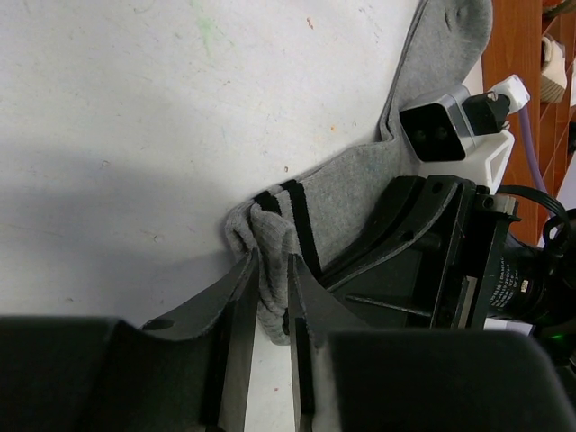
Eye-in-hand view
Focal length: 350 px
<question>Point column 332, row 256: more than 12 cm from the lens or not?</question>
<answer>yes</answer>
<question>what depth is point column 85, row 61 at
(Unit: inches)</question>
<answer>4 in</answer>
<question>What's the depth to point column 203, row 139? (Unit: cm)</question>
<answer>15 cm</answer>
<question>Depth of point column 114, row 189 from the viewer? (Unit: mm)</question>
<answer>125 mm</answer>
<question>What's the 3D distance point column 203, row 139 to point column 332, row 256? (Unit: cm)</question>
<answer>11 cm</answer>
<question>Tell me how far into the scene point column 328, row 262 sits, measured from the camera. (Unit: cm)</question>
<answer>21 cm</answer>
